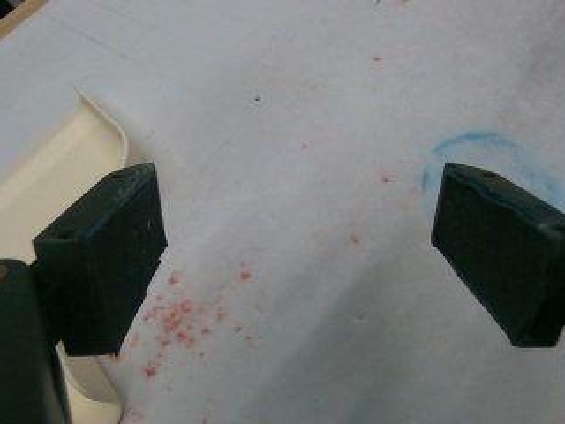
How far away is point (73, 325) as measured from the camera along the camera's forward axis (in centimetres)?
7.5

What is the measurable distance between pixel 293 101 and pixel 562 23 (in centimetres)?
12.5

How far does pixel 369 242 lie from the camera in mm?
146

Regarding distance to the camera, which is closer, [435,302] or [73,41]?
[435,302]

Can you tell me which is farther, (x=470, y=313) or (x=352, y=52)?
(x=352, y=52)

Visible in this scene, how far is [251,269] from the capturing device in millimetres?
154

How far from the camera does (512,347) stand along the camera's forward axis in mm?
117

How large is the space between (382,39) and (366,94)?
1.51 inches

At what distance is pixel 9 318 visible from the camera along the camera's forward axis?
0.06m

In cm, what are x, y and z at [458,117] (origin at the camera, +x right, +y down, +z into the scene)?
(7.5, -4.0, 16.3)

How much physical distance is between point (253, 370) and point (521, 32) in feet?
0.61

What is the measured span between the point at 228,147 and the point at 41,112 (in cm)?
15.3

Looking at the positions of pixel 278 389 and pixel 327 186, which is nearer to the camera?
pixel 278 389

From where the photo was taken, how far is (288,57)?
0.21m

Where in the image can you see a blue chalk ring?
(488, 154)

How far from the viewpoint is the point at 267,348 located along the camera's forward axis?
137 millimetres

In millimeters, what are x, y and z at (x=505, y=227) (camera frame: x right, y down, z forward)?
(47, 3, 81)

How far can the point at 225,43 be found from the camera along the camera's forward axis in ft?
0.77
